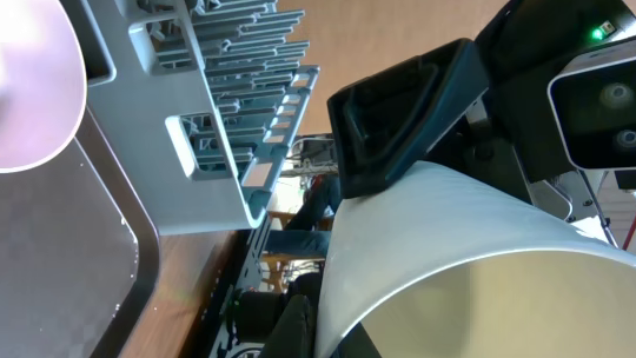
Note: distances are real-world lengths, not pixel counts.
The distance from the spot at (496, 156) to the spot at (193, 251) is 36.3 centimeters.
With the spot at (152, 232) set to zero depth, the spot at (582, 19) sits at -15.7 centimeters.
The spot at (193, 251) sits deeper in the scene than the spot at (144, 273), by 9.4 centimeters.
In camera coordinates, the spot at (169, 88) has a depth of 28.6 centimeters.
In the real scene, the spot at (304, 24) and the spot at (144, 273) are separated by 60.7 centimeters, point to point.
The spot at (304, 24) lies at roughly 78.0 centimeters from the camera.
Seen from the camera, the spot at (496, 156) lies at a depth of 16.5 centimeters.
